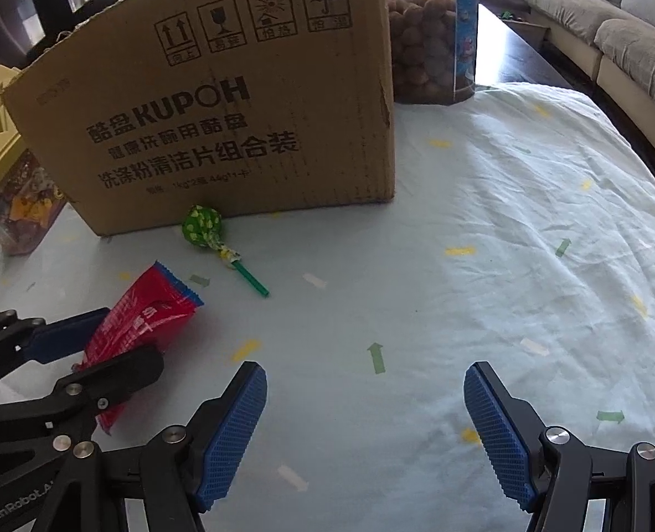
The cardboard box at 227,114 is at a depth of 15 centimetres.
For the pale blue patterned cloth at 526,251 versus the spot at pixel 341,531, the deeper object is the pale blue patterned cloth at 526,251.
Along the camera's viewing axis, the spot at pixel 633,270 is 14 centimetres out.
Of the spot at pixel 612,139 and the spot at pixel 610,237, the camera is farther from the spot at pixel 612,139.
Of the two, the spot at pixel 357,244 and the spot at pixel 459,137, the one nearest the camera is the spot at pixel 357,244.
The z-distance from the camera to the spot at pixel 149,504 is 5 centimetres.
